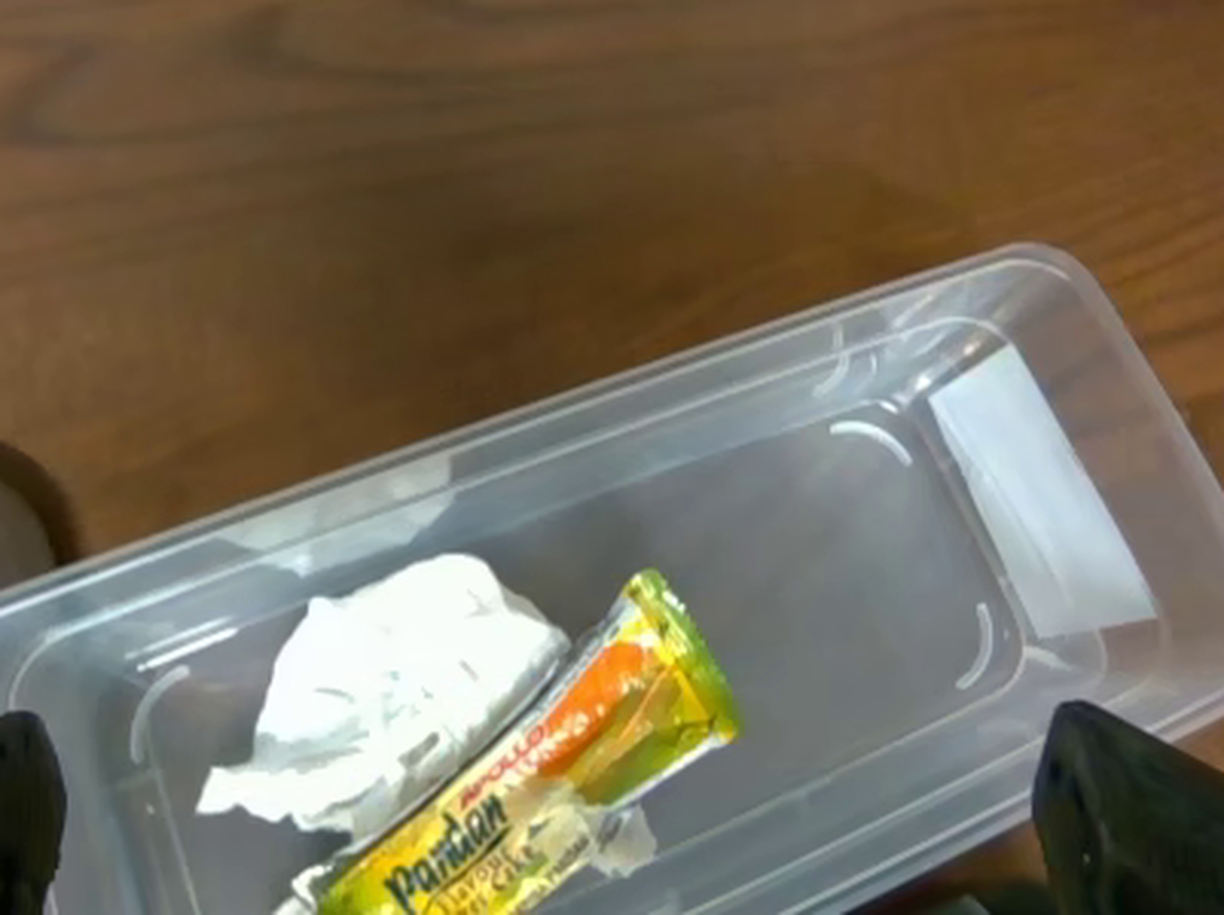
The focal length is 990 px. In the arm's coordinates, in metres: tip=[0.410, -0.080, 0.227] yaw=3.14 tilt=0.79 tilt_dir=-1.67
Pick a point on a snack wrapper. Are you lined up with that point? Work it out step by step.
Snack wrapper: at (630, 718)
Going straight down, the gripper lands at: (461, 799)
Error right in the picture ≈ 0.047 m
Error up in the picture ≈ 0.022 m
Picture right, in the arm's axes = (cos(yaw), sin(yaw)) = (cos(3.14), sin(3.14)) = (-1.000, 0.002)
Picture up, in the arm's axes = (-sin(yaw), cos(yaw)) = (-0.002, -1.000)
Move = error right × picture right + error up × picture up = 0.047 × (-1.000, 0.002) + 0.022 × (-0.002, -1.000) = (-0.047, -0.022) m
Goal = tip + move = (0.410, -0.080) + (-0.047, -0.022) = (0.363, -0.102) m
Distance to move = √((-0.047)² + (-0.022)²) = 0.052 m
Lined up (within 0.02 m)? 0.052 ≥ 0.02, so no
